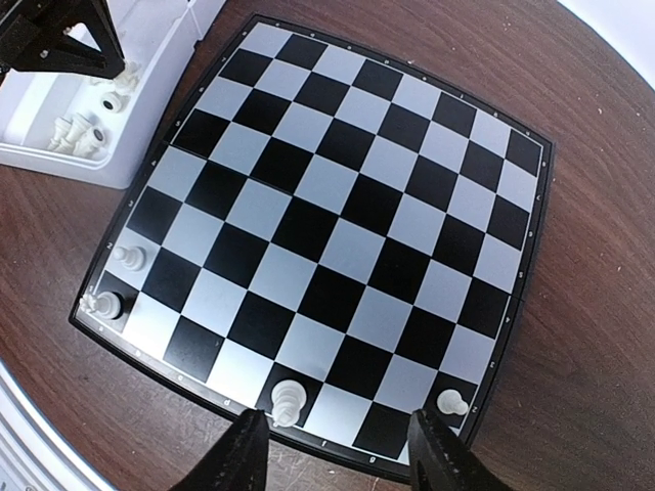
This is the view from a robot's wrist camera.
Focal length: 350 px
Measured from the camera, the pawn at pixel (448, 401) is 7.4 inches away.
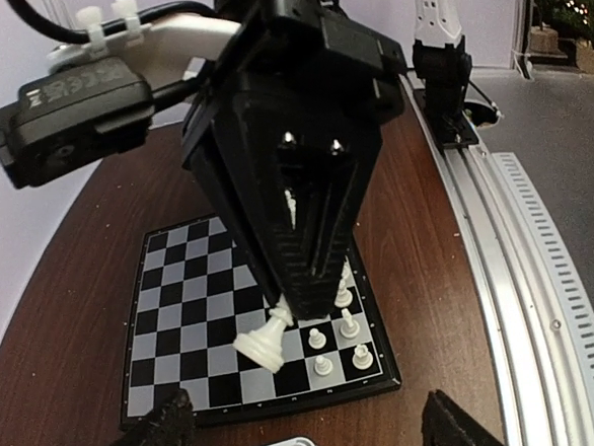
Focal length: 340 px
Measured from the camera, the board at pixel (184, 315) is 13.9 inches away.
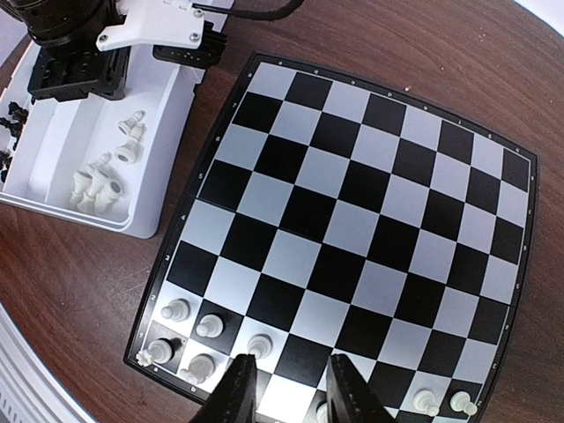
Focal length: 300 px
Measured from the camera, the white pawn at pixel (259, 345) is 7.1 inches away.
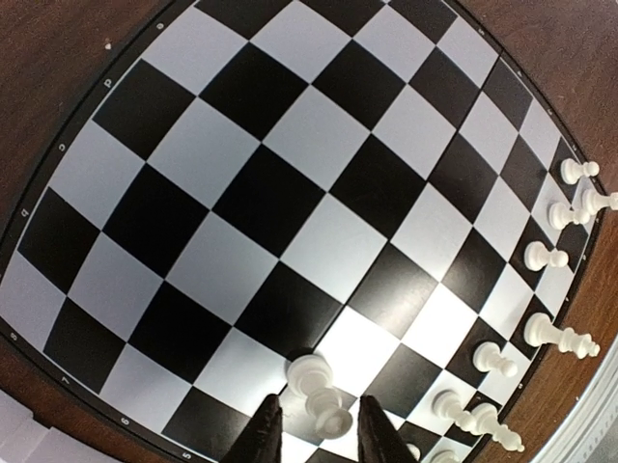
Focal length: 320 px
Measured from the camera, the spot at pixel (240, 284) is 4.7 inches away.
